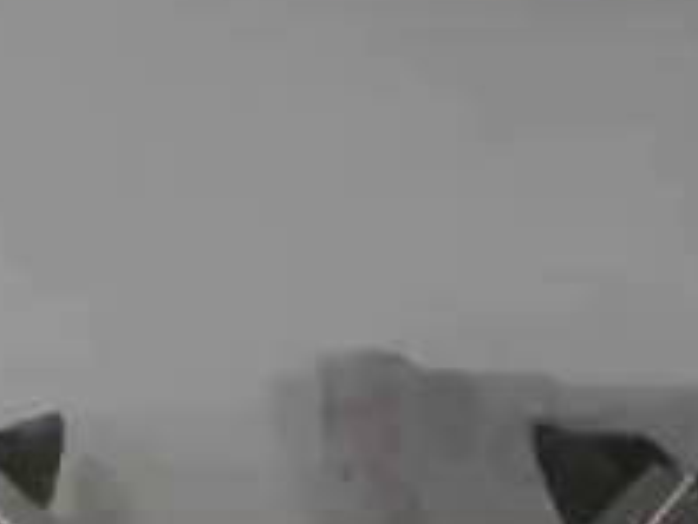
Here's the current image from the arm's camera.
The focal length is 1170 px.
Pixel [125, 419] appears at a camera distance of 24.9 centimeters.
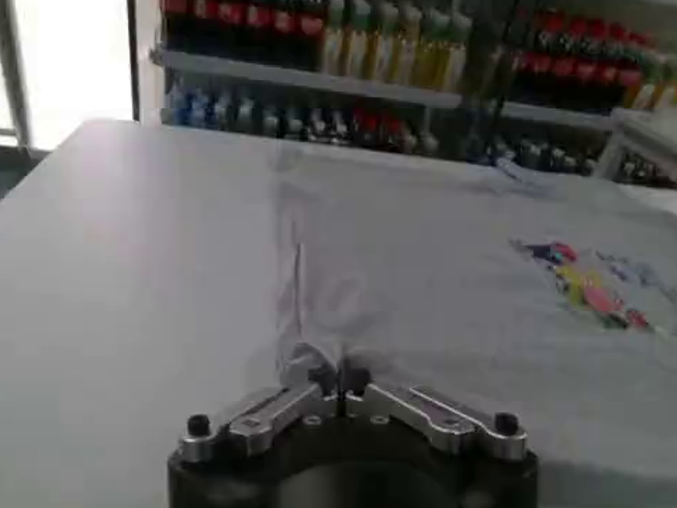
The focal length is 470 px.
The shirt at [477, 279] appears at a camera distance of 44.0 centimeters.
